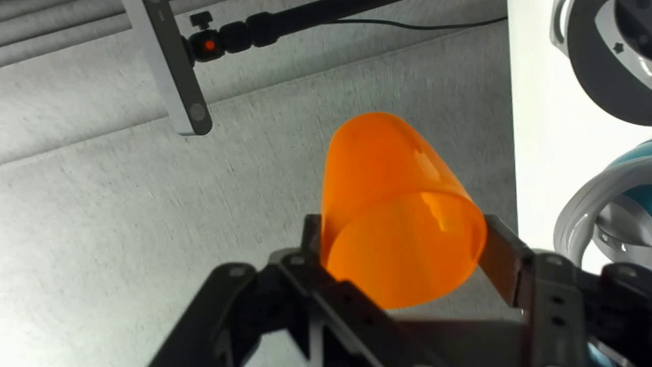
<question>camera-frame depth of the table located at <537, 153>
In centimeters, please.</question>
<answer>I'd estimate 48.0 centimeters.</answer>
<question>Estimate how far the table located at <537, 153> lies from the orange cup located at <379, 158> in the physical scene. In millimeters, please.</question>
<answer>It's about 409 millimeters.</answer>
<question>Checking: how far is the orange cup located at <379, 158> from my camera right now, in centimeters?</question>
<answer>The depth is 15.6 centimeters.</answer>
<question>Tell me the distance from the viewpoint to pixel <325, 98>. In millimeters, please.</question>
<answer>About 838 millimeters.</answer>
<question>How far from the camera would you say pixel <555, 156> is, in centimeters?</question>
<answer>It's about 45.1 centimeters away.</answer>
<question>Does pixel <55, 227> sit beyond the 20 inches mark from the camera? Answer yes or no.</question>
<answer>Yes</answer>
